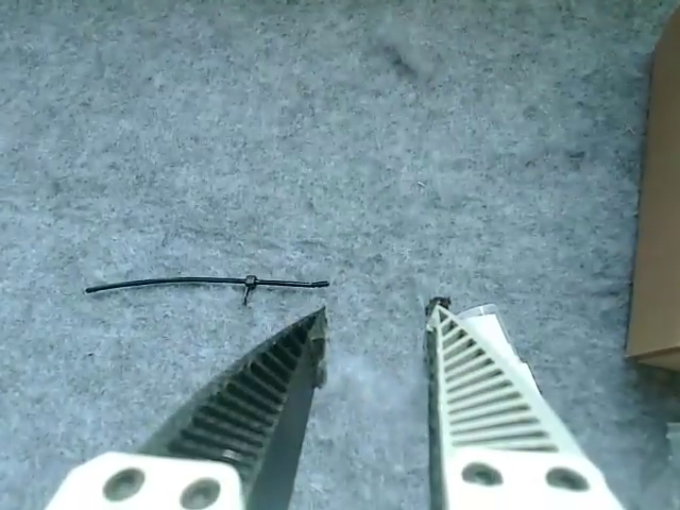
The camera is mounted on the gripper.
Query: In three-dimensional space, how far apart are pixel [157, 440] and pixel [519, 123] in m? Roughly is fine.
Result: 0.20
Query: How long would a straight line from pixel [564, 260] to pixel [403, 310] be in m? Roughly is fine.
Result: 0.07
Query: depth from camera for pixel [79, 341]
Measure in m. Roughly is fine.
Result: 0.21
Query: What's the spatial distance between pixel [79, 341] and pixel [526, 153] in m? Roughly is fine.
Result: 0.22
